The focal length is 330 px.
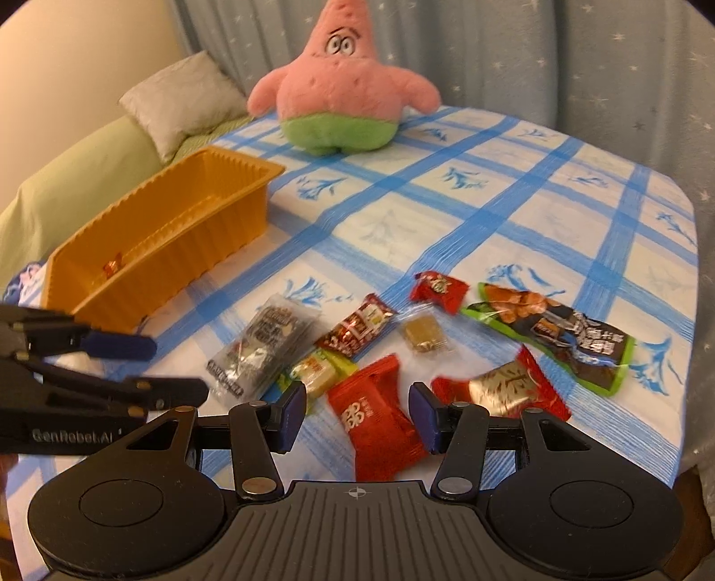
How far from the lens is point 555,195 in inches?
11.29

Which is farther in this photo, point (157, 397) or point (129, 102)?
point (129, 102)

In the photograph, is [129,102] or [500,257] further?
[129,102]

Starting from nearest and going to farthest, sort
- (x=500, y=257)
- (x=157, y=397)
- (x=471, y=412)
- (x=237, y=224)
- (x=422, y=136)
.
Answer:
(x=471, y=412) → (x=157, y=397) → (x=500, y=257) → (x=237, y=224) → (x=422, y=136)

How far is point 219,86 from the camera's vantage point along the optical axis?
102.3cm

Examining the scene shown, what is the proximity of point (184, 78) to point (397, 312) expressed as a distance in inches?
53.97

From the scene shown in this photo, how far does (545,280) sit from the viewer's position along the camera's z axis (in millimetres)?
216

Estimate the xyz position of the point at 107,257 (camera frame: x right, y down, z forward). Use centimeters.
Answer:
(-31.9, -6.7, 33.7)

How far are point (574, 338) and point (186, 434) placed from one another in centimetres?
19.1

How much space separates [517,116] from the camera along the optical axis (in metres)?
0.45

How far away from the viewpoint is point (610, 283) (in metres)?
0.20

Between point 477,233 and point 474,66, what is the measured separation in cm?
48.1

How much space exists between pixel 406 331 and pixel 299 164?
31.0 centimetres

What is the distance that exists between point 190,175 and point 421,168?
294 millimetres

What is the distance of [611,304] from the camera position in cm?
19.0

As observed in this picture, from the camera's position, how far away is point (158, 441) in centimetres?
7.1

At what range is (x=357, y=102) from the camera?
331mm

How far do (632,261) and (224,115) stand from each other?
1.32 metres

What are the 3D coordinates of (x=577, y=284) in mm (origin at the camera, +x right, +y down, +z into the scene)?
(163, -19, 209)

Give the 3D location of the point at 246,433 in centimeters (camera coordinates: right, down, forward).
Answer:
(-2.8, 3.1, 7.8)

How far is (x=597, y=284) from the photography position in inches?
8.04

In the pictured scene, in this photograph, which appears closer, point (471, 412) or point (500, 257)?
point (471, 412)

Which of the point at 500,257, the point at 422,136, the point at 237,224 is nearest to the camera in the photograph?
the point at 500,257
